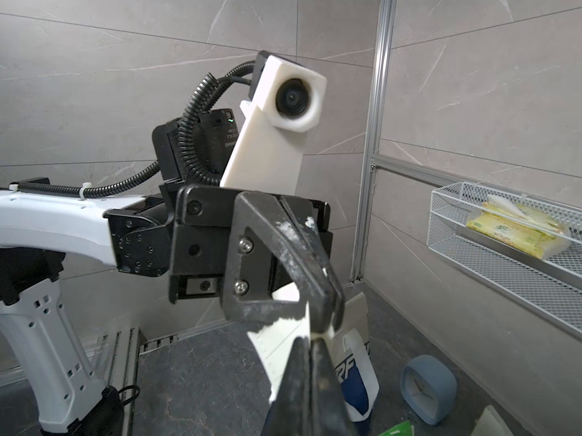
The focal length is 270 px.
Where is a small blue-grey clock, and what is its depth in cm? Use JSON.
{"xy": [428, 388], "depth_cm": 52.5}
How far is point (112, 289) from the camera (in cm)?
67.1
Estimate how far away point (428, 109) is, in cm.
72.6
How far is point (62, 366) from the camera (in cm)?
35.5
